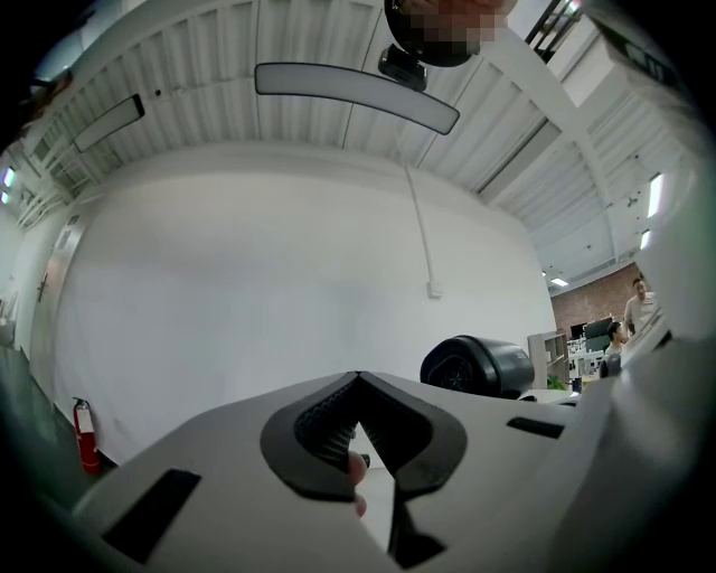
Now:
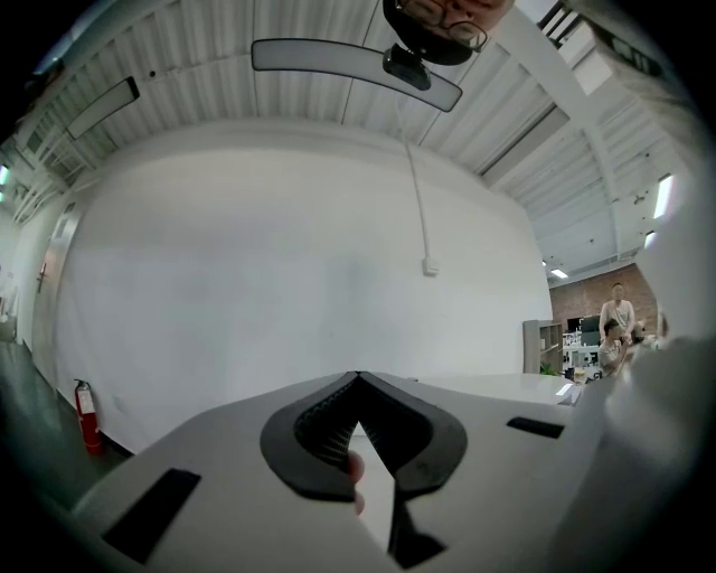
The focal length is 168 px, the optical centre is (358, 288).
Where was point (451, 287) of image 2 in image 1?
[455, 307]
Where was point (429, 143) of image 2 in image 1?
[427, 165]
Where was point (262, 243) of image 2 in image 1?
[267, 269]
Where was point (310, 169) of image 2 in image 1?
[313, 194]
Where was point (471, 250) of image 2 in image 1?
[473, 268]
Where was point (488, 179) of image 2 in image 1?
[485, 197]
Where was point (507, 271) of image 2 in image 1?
[509, 286]
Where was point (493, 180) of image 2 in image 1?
[491, 197]
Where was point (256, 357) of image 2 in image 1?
[263, 385]
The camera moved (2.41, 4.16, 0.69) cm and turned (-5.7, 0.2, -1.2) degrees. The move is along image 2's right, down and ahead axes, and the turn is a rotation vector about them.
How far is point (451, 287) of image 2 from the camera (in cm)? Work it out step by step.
Same point in image 1: (455, 307)
Lens distortion: too large to triangulate
Depth: about 91.6 cm
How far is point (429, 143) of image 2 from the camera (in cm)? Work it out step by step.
Same point in image 1: (427, 165)
Lens distortion: too large to triangulate
Depth: about 118.8 cm
